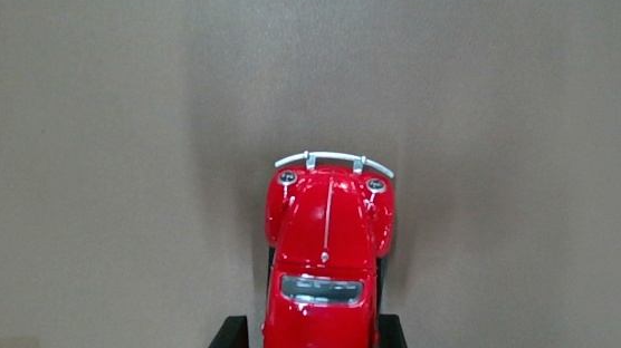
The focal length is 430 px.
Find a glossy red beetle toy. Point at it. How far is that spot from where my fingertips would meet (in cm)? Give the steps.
Where the fingertips would meet: pixel (312, 337), depth ≈ 16.4 cm
Glossy red beetle toy: pixel (330, 211), depth ≈ 13.9 cm
Forward = object depth - fingertip depth = 13.9 - 16.4 = -2.5 cm
Right of the fingertips ≈ 0.7 cm
Down from the fingertips ≈ -5.0 cm
Straight-line distance = √(forward² + right² + down²) = √((-2.5)² + 0.7² + (-5.0)²) = 5.6 cm
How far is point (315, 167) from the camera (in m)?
0.15
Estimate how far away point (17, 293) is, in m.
0.17
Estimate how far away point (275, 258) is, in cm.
13.9
